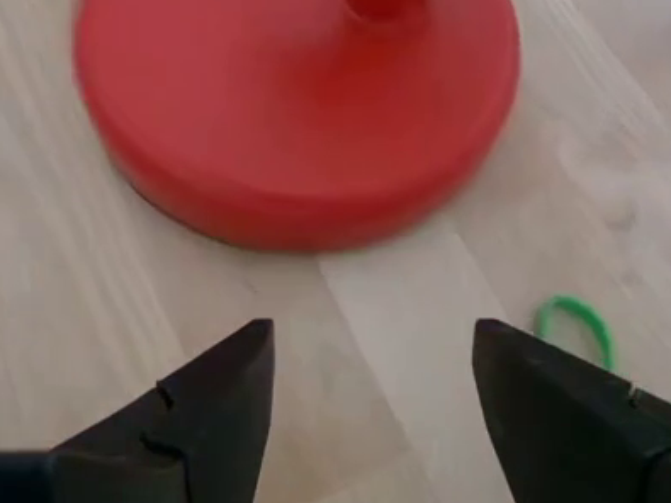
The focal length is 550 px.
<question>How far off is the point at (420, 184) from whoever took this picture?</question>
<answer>It's 15.8cm away.</answer>
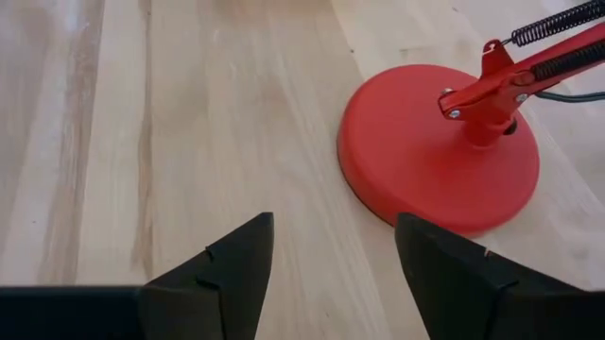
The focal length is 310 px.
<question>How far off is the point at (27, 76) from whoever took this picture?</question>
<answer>It's 26.7cm away.</answer>
